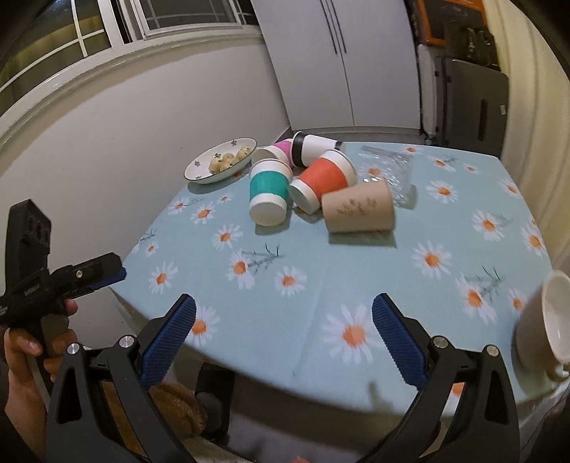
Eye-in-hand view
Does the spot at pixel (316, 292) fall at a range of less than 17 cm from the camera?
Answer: nope
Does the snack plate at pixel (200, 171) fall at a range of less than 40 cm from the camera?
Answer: nope
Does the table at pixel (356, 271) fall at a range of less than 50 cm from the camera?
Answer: yep
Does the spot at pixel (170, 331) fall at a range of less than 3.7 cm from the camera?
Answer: nope
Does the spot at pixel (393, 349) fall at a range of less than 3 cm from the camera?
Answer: nope
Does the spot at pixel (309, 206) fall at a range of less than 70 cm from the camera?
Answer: yep
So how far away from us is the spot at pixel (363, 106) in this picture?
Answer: 126.8 cm
